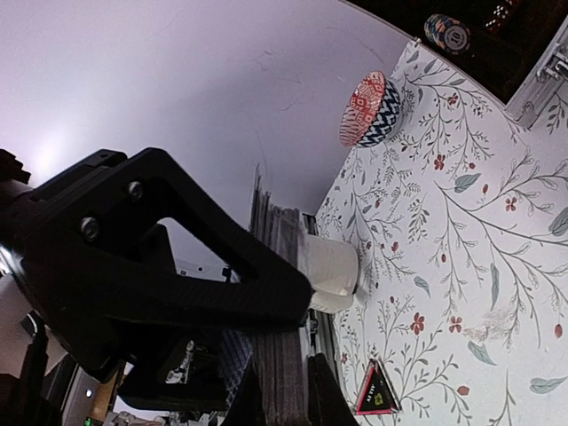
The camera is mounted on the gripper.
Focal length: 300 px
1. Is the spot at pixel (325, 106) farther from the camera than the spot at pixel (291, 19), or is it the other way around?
It would be the spot at pixel (325, 106).
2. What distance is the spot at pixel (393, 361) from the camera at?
25.5 centimeters or so.
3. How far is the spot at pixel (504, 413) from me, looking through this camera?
It's roughly 12.9 centimeters from the lens.
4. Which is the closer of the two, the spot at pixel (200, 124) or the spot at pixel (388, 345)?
The spot at pixel (388, 345) is closer to the camera.
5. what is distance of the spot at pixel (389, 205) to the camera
Approximately 35.8 centimeters.
